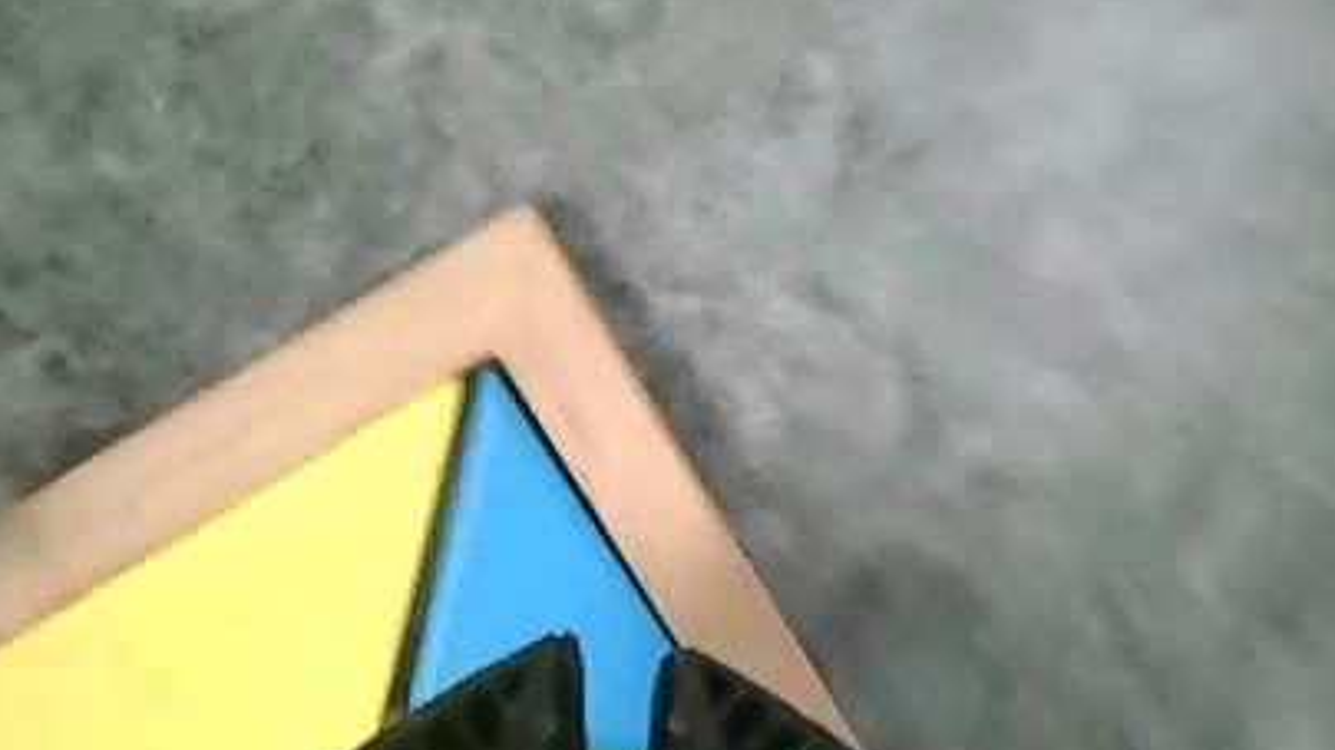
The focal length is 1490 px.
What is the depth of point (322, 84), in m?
0.141
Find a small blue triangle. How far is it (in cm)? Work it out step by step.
Pixel: (523, 569)
Edges: (440, 541), (637, 585)
Span in the image = √((637 − 440)² + (585 − 541)²) = 202 px
Physical span ≈ 2.0 cm
Distance = focal length × physical span ÷ span in the image = 1490 × 2.0 ÷ 202 = 14.8 cm
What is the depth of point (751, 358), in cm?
15.0
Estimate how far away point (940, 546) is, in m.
0.156
